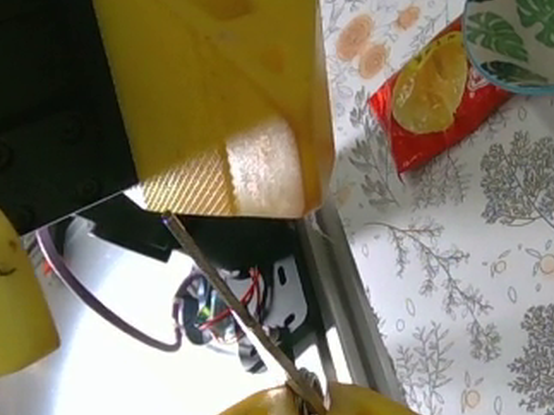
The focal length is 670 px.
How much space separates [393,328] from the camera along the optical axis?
370mm

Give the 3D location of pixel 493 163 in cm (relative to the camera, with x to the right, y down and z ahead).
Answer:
(11.6, -2.4, 35.5)

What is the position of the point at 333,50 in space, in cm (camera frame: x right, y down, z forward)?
(4.5, -12.5, 52.5)

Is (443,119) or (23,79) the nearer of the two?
(23,79)

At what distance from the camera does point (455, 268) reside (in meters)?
0.351

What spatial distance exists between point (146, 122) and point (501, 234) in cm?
25.5

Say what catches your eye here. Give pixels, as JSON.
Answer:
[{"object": "key", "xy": [246, 312]}]

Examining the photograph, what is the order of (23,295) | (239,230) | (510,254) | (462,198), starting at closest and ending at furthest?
(23,295), (510,254), (462,198), (239,230)

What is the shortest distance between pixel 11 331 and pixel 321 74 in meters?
0.051

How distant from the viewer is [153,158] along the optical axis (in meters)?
0.128

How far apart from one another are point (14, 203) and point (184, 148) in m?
0.048

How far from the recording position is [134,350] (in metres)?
0.598

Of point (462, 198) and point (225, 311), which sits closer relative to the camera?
point (462, 198)

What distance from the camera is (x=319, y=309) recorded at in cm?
42.6

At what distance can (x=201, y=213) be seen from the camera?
4.71 inches

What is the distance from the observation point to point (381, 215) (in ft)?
1.349

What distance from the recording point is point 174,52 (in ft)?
0.330

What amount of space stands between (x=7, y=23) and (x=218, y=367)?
386 mm
